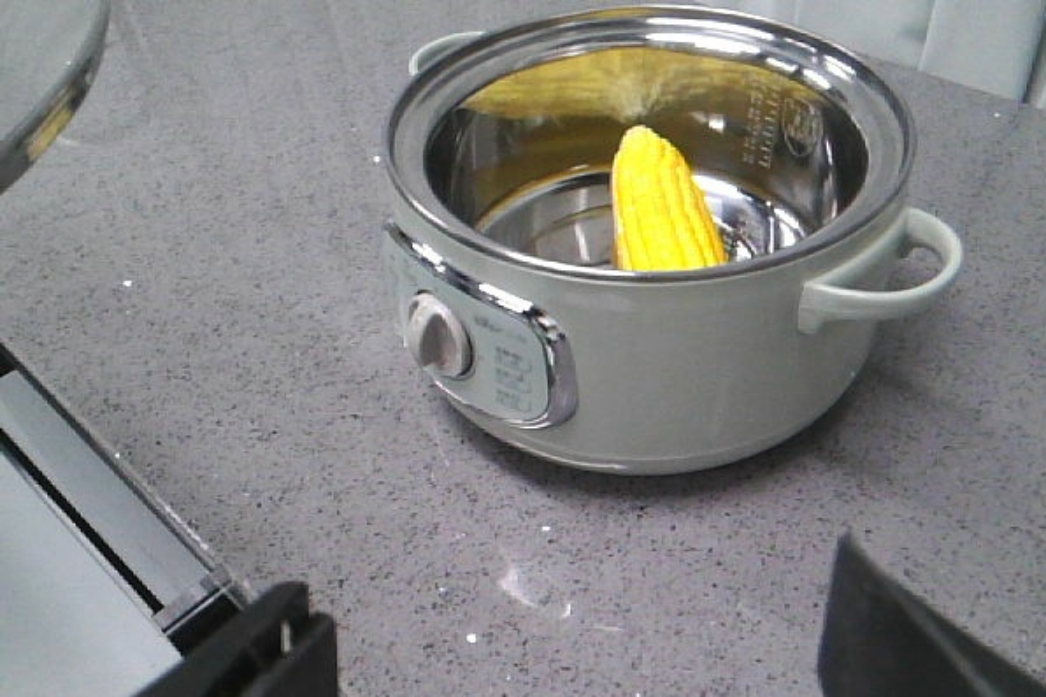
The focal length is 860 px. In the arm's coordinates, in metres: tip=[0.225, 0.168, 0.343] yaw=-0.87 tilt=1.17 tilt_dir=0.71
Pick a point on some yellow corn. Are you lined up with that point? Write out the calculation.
Yellow corn: pixel (666, 199)
Going straight down, the gripper lands: below the picture
Error right in the picture ≈ 0.047 m
Error up in the picture ≈ 0.316 m
Picture right, in the arm's axes = (cos(yaw), sin(yaw)) = (cos(-0.87), sin(-0.87)) = (0.645, -0.764)
Picture up, in the arm's axes = (-sin(yaw), cos(yaw)) = (0.764, 0.645)
Move = error right * picture right + error up * picture up = 0.047 * (0.645, -0.764) + 0.316 * (0.764, 0.645) = (0.272, 0.168) m
New position = tip + move = (0.225, 0.168) + (0.272, 0.168) = (0.497, 0.336) m
Length of the move = sqrt(0.272^2 + 0.168^2) = 0.320 m
Lined up (within 0.02 m)? 0.320 >= 0.02, so no
